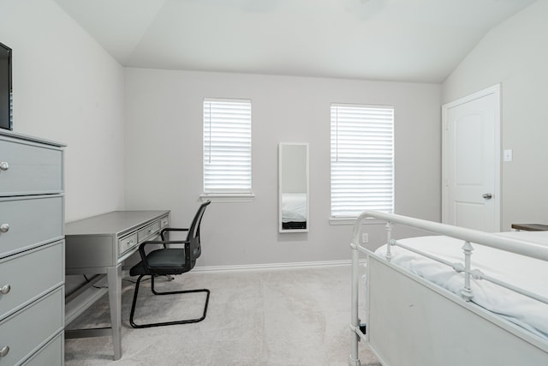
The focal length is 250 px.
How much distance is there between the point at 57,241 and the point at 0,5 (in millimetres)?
1423

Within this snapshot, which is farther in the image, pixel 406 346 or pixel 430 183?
pixel 430 183

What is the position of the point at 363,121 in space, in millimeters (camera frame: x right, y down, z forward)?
(1174, -809, 3309)

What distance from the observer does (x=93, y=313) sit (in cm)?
209

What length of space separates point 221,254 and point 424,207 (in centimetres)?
275

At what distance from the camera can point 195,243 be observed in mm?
2207

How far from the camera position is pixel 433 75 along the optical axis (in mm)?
3275

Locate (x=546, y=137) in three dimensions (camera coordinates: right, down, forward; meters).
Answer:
(2.48, -0.41, 2.29)

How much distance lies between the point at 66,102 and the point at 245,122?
5.56 feet

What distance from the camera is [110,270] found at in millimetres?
1560

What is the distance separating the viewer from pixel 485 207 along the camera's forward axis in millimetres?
2867

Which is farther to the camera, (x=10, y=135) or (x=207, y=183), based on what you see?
(x=207, y=183)

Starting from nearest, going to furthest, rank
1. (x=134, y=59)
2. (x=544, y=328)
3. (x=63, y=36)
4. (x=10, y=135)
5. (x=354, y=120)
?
(x=544, y=328), (x=10, y=135), (x=63, y=36), (x=134, y=59), (x=354, y=120)

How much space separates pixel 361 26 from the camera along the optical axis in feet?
8.55

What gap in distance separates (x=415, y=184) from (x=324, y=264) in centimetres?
164

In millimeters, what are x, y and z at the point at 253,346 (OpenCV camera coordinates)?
(-134, 1085, 1674)

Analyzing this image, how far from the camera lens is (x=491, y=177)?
9.13 ft

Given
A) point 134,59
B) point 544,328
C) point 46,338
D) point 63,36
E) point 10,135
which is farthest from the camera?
point 134,59

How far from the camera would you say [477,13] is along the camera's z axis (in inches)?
101

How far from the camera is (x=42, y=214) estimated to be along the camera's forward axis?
1.17 m

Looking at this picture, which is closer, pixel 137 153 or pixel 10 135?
pixel 10 135

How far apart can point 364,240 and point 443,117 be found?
1960mm

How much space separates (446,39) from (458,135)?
113 centimetres
